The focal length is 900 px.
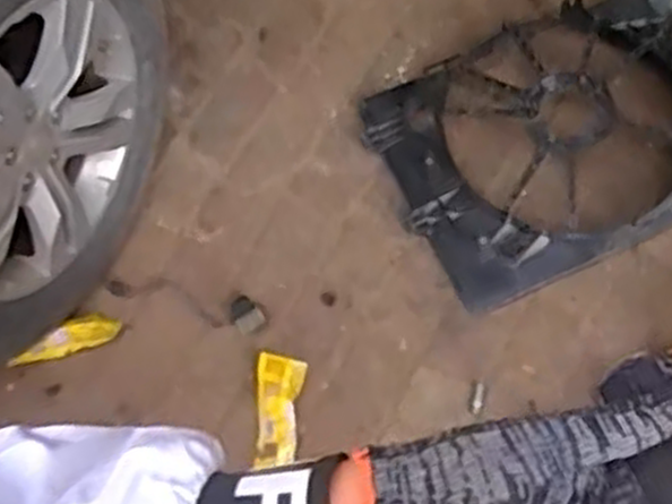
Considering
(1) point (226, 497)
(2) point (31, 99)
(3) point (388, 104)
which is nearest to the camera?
(1) point (226, 497)

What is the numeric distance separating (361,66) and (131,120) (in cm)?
48.1

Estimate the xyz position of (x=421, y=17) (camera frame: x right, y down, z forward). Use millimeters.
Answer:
(179, -489, 1875)

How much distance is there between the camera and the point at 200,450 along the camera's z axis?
0.40 m

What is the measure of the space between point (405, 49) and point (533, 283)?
21.18 inches

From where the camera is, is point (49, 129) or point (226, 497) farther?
point (49, 129)

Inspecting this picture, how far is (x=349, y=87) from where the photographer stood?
1.77 meters

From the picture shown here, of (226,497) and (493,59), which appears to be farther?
(493,59)

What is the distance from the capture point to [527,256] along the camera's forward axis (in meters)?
1.54

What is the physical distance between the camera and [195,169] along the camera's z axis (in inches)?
68.12

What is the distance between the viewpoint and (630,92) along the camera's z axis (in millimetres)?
1678

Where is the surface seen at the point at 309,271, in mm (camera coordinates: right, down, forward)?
(-47, 35, 1656)

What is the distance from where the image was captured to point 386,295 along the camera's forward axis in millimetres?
1606

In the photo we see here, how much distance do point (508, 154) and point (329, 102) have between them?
0.39 m

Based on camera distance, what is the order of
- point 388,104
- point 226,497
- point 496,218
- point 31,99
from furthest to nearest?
point 388,104
point 496,218
point 31,99
point 226,497

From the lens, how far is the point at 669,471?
1.295ft

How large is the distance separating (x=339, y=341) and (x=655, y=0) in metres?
0.93

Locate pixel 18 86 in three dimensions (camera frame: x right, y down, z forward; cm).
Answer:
(-44.3, -23.2, 131.2)

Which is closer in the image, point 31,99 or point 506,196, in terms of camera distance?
point 31,99

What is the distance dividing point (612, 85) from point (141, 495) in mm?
1488

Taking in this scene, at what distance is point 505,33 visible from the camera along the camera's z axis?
5.736ft

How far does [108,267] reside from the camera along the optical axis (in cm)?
162.5

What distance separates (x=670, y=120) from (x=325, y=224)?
68.9cm
